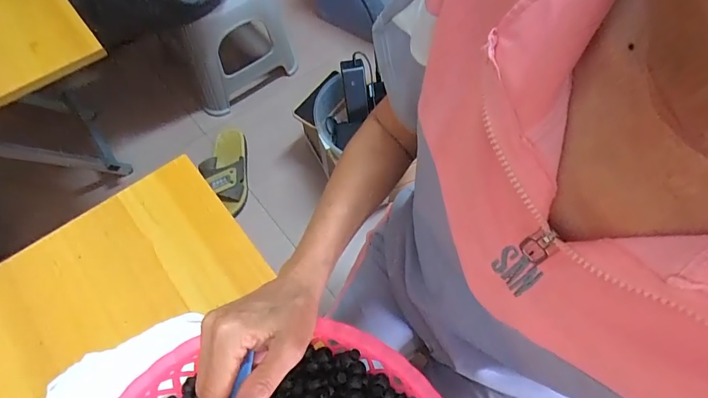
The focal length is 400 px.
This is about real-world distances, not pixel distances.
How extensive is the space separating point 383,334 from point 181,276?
0.858ft

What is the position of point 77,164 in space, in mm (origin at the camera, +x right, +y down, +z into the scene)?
(-654, -82, 945)

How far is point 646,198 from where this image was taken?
186 mm

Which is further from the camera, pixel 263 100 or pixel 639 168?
pixel 263 100

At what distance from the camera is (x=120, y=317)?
0.438 metres

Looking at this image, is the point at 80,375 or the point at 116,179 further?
the point at 116,179

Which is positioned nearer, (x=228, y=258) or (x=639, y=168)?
(x=639, y=168)

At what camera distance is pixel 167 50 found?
101.7 cm

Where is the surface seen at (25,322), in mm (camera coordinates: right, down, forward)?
(-351, 132, 427)

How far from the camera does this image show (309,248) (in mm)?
340

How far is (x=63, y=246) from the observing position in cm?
46.2

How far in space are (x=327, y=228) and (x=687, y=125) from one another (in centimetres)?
25.3

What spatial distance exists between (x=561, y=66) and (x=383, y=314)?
40.4 centimetres

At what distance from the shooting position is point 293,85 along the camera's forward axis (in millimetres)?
1220

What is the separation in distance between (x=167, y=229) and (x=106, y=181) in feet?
2.317

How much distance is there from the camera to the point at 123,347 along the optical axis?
16.27 inches

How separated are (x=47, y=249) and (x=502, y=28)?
0.521 m

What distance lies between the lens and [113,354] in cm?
41.0

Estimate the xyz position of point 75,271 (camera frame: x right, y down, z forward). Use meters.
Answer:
(-0.311, 0.081, 0.447)

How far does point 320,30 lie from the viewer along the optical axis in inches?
51.92

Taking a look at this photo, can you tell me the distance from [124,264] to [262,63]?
2.597 feet

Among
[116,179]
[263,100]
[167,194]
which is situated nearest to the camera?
[167,194]

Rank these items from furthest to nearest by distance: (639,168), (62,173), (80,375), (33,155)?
(62,173), (33,155), (80,375), (639,168)
